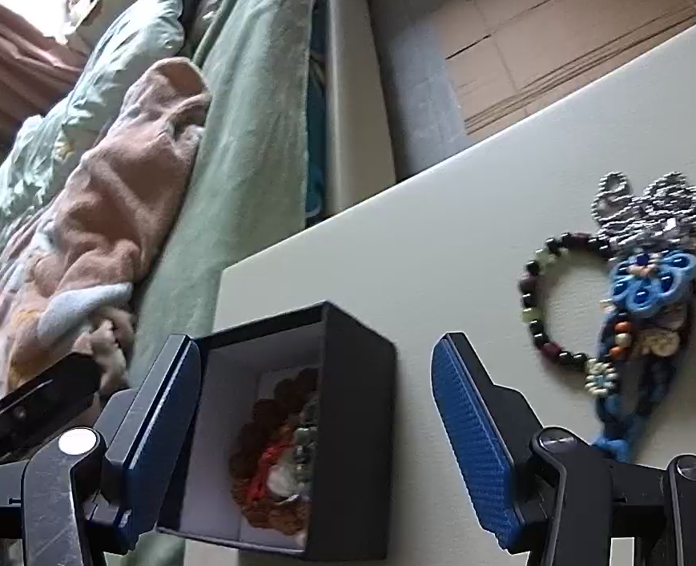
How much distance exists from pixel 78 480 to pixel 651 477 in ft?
0.330

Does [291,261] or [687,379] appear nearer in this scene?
[687,379]

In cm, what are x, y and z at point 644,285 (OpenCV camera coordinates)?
(11.4, 0.4, 16.5)

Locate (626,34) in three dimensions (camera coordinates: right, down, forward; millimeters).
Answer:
(540, -445, 737)

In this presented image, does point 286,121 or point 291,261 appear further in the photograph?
point 286,121

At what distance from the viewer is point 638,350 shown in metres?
0.170

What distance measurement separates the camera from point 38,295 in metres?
0.490

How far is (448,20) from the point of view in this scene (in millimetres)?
1110

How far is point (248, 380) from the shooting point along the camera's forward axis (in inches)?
11.70

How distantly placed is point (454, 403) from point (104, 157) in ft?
1.784

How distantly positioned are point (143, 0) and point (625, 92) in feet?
3.169

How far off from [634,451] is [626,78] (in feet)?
0.630

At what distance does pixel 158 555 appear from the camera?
0.946ft

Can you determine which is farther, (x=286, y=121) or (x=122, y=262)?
(x=286, y=121)

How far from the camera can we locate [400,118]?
106.8 centimetres

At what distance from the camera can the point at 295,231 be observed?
51.4 cm

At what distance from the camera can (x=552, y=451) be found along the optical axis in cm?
7.8

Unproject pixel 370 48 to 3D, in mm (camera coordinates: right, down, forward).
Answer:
(58, -533, 1041)

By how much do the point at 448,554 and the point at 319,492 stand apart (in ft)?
0.213

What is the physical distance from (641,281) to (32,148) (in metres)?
1.356

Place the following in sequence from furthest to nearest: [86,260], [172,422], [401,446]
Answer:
[86,260] → [401,446] → [172,422]

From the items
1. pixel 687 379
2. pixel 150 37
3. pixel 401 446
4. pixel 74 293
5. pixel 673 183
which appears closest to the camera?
pixel 687 379

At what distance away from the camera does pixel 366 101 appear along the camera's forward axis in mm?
858
